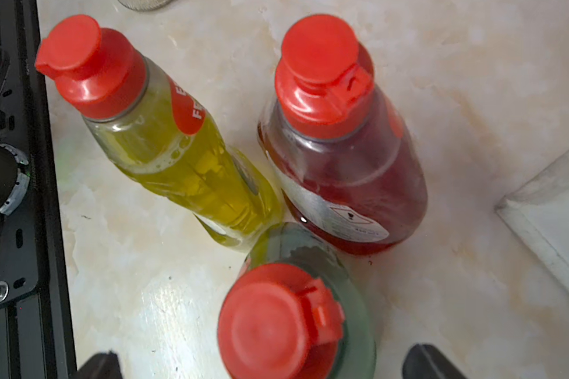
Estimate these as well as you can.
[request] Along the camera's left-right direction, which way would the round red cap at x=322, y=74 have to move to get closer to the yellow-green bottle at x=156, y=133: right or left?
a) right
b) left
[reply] b
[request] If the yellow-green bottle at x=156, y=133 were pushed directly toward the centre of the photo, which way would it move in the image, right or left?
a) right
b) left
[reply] a
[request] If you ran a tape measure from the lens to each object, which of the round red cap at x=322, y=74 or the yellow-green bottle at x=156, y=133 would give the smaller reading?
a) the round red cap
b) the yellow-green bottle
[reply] a
